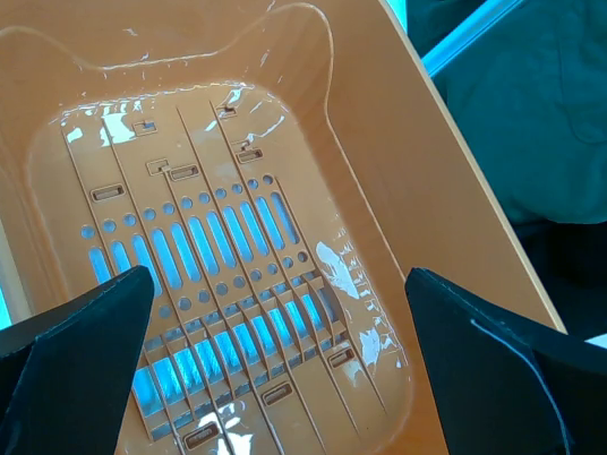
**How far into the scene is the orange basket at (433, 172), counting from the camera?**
32.1 centimetres.

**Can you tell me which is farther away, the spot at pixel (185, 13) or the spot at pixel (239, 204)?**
The spot at pixel (239, 204).

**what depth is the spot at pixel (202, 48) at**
35.3 centimetres.

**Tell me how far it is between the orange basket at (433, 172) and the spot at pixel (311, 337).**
16.4 centimetres.

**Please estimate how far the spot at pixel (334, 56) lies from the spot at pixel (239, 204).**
14.7 centimetres.

